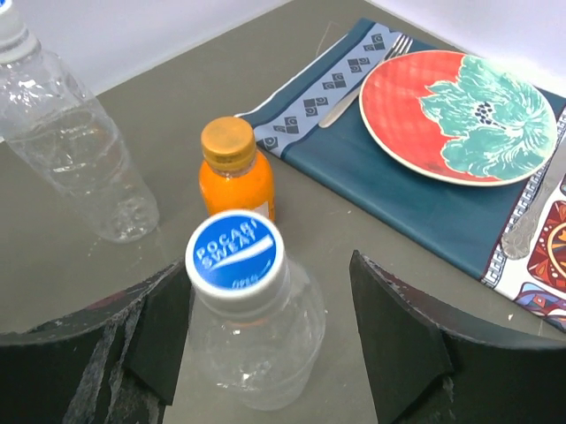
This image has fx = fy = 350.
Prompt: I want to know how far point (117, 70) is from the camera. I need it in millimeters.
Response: 529 mm.

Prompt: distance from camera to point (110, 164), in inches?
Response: 10.3 in.

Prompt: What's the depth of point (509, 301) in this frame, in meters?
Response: 0.305 m.

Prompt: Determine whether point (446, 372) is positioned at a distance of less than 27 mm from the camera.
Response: No.

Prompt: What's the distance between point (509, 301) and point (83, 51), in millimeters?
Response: 598 mm.

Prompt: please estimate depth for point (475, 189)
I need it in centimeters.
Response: 36.4 cm.

